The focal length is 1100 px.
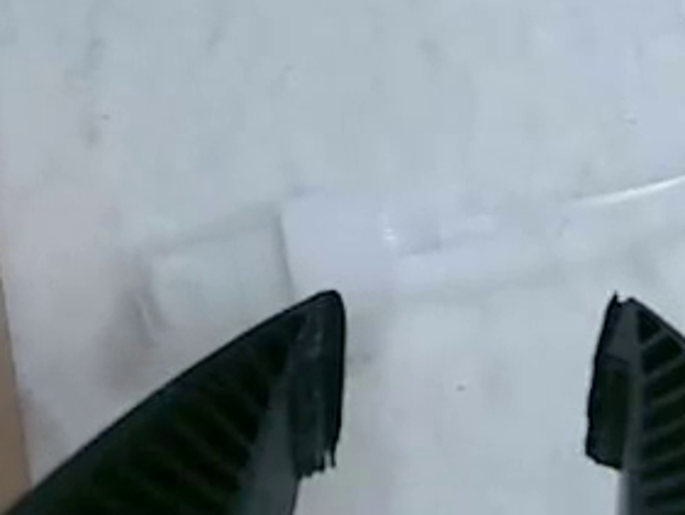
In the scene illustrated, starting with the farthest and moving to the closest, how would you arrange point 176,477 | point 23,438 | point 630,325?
point 23,438 > point 630,325 > point 176,477

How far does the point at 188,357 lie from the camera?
0.203 m

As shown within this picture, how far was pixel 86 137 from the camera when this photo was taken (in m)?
0.224

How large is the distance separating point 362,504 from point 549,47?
4.04 inches

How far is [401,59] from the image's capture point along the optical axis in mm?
229

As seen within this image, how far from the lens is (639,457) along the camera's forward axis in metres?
0.111

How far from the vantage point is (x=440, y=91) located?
0.225 metres

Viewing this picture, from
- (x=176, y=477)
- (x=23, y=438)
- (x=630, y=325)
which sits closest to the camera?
(x=176, y=477)

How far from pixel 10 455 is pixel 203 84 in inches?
3.34

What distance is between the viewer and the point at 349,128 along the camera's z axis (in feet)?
0.729

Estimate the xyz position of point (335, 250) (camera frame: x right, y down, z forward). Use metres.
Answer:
(-0.001, -0.001, 0.206)

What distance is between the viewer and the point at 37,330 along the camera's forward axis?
0.679 ft

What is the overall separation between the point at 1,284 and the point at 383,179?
0.075m

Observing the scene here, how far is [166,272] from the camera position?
0.682 ft

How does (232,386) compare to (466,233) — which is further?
(466,233)

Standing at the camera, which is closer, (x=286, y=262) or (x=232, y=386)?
(x=232, y=386)

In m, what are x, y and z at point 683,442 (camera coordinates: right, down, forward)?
(0.035, 0.019, 0.111)

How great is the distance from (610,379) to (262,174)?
107 mm

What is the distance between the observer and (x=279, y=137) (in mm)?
222

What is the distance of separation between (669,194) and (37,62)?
5.19 inches

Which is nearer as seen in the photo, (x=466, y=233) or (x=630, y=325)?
(x=630, y=325)

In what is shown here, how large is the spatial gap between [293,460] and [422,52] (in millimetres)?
125

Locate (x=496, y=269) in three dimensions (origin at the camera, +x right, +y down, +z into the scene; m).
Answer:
(0.029, 0.002, 0.208)
